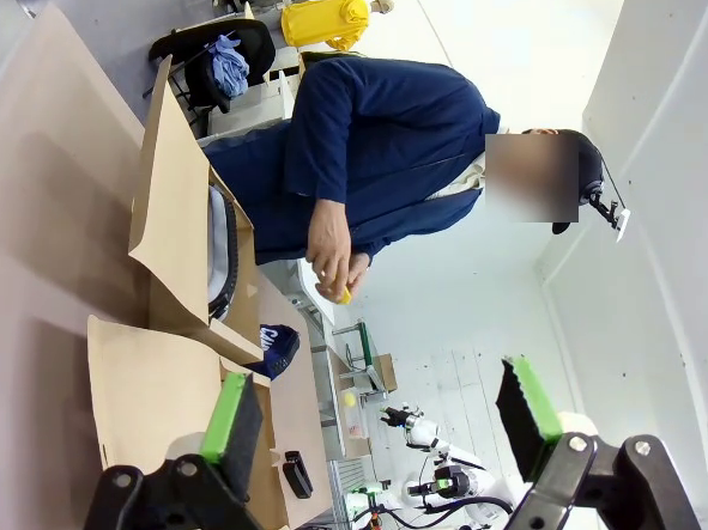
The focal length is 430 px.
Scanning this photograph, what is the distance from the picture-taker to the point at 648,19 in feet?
6.524

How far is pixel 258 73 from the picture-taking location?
2.436 m

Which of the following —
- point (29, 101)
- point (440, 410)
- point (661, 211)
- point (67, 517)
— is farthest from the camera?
point (440, 410)

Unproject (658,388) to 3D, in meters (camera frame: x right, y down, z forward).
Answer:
(2.097, 0.855, 2.396)

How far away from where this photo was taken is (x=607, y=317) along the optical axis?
308.3 centimetres

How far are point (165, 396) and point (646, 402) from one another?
3.272 meters

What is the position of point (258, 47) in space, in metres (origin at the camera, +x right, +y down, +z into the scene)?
(-0.563, -1.275, 2.284)

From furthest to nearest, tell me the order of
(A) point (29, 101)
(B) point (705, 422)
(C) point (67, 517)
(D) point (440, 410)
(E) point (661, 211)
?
(D) point (440, 410), (E) point (661, 211), (B) point (705, 422), (A) point (29, 101), (C) point (67, 517)

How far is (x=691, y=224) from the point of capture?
6.616 ft

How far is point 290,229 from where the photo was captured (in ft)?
2.931

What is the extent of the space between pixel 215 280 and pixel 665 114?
2.794m

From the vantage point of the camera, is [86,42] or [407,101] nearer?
[407,101]

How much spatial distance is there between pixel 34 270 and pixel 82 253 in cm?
7.6

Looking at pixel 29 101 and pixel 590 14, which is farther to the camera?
pixel 590 14

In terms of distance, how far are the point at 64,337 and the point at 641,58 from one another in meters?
3.204

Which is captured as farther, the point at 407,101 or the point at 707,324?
the point at 707,324

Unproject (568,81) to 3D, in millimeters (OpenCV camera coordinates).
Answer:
(1805, -1546, 3131)

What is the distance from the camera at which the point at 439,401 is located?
357.2 cm

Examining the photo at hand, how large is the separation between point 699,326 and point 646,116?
54.86 inches

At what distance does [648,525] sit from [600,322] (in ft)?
12.309

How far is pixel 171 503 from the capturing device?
0.084 m

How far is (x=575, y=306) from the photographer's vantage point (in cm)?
362.5

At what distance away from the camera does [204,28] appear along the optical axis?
6.985 ft
